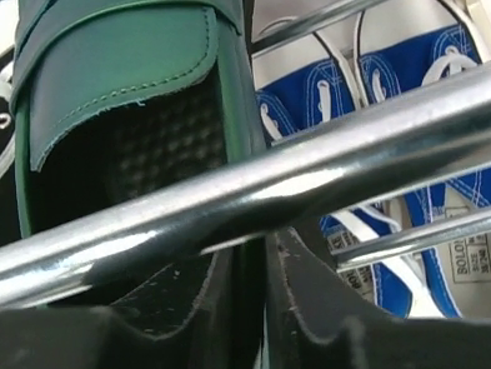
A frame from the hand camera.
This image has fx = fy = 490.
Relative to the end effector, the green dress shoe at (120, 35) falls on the left.
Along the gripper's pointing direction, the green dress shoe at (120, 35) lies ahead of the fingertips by 3.0 centimeters.
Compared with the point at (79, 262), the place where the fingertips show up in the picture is higher.
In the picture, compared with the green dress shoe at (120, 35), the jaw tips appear lower.
